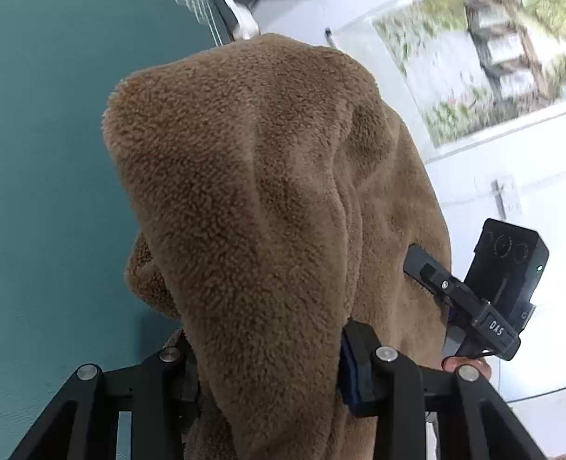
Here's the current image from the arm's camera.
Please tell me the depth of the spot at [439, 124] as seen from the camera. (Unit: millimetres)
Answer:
approx. 1047 mm
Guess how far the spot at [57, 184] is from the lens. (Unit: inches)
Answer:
approx. 7.1 in
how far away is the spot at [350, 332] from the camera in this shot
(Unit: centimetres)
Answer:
approx. 9.0 cm
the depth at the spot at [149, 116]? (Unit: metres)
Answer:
approx. 0.060 m
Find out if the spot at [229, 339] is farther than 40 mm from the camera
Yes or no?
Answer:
yes
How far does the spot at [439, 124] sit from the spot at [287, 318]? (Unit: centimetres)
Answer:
approx. 127.9 cm
